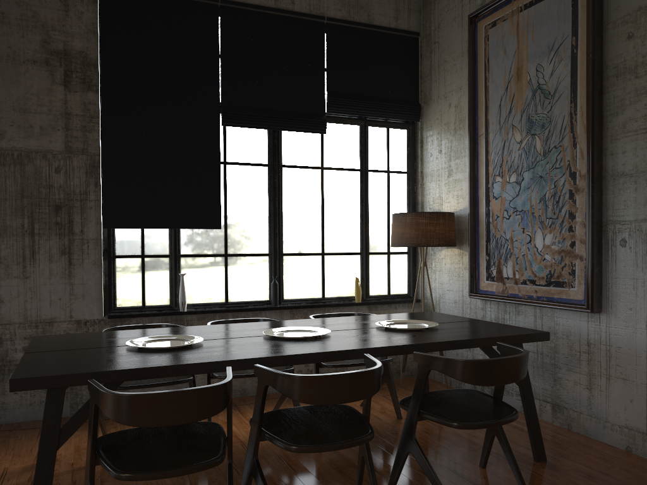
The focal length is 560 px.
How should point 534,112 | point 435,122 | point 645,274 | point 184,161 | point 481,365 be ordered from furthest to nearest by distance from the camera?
point 435,122
point 184,161
point 534,112
point 645,274
point 481,365

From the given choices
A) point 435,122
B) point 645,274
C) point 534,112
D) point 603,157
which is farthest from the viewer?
point 435,122

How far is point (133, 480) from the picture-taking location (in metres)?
2.73

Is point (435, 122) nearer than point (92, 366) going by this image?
No

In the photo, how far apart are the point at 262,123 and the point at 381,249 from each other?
215 cm

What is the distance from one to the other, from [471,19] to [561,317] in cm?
334

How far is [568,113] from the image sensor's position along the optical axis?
4962 millimetres

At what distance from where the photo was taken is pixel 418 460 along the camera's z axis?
11.9 ft

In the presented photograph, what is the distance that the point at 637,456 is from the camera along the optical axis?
4434 mm

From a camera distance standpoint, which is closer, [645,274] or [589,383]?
[645,274]

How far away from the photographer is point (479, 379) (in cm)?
339

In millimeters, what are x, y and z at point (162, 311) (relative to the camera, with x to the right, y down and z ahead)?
(-1732, 542, 6009)

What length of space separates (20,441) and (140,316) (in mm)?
1555

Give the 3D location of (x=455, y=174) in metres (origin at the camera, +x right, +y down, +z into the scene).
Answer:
(1.55, -1.01, 6.58)

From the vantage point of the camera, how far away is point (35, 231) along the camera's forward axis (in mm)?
5457

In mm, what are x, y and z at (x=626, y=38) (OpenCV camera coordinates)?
(2430, -1784, 4492)

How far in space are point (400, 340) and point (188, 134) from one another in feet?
11.3

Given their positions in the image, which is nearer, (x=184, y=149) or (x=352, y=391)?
(x=352, y=391)

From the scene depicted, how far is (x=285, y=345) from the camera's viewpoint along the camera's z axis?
3.87 metres

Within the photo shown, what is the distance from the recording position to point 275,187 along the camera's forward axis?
650cm

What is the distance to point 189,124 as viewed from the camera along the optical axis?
19.8ft

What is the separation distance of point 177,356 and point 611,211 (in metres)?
3.63

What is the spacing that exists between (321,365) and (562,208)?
8.57 feet
